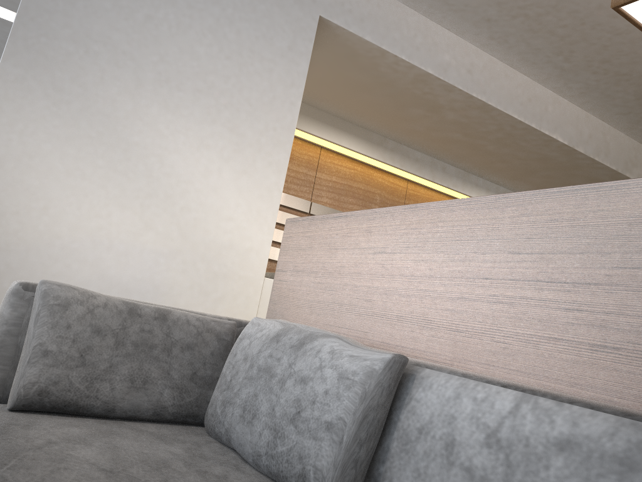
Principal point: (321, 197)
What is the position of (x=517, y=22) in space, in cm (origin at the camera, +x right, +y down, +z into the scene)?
(111, -99, 314)

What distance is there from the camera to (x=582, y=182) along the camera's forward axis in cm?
458

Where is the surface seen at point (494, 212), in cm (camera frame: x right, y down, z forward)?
(38, 3, 122)

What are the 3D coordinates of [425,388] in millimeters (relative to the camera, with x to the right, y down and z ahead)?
(194, 355, 1027)

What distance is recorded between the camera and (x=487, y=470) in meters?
0.84

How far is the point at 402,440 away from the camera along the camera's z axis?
3.30 ft

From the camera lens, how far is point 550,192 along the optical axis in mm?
1108

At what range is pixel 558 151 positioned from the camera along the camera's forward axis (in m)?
4.03

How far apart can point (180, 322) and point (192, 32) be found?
145 cm

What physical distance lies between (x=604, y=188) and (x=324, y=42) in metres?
2.33

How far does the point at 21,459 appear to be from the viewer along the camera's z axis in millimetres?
946

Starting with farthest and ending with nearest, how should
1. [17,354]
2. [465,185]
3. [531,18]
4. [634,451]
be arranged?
[465,185] → [531,18] → [17,354] → [634,451]

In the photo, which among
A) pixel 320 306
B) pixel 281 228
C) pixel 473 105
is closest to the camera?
pixel 320 306

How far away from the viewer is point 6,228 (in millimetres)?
2026

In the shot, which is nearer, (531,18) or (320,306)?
(320,306)

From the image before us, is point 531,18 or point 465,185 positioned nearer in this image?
point 531,18

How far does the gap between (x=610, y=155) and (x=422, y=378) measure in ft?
12.3

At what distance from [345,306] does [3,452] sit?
2.91 ft

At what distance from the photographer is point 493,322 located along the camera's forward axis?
3.73 ft

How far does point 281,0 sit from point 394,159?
79.0 inches

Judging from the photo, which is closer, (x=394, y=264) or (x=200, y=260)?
(x=394, y=264)

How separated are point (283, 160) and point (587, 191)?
1.77 meters

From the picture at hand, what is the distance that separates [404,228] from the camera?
4.79ft
